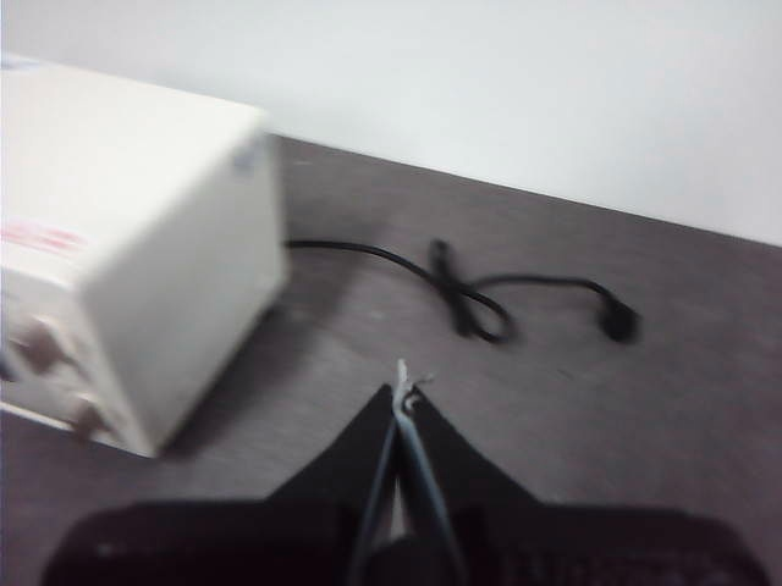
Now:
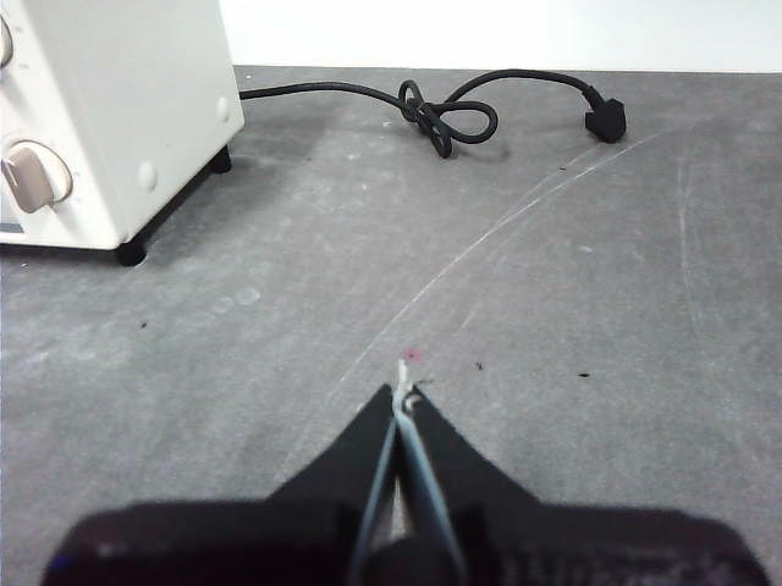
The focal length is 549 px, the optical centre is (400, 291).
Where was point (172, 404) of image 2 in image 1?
out of view
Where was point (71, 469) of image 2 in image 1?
out of view
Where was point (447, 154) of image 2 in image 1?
[465, 333]
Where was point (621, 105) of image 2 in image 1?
[632, 312]
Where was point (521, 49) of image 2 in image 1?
[562, 181]
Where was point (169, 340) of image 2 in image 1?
hidden
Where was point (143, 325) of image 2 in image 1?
hidden
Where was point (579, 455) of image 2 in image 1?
out of view
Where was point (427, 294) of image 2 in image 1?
hidden
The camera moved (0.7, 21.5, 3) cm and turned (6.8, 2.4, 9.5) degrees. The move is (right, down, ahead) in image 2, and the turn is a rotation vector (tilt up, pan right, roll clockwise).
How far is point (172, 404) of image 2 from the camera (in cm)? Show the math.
Same point in image 1: out of view, so can't triangulate
Depth ≈ 27.3 cm
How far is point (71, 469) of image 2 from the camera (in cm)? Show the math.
Same point in image 1: out of view, so can't triangulate
Depth ≈ 24.5 cm
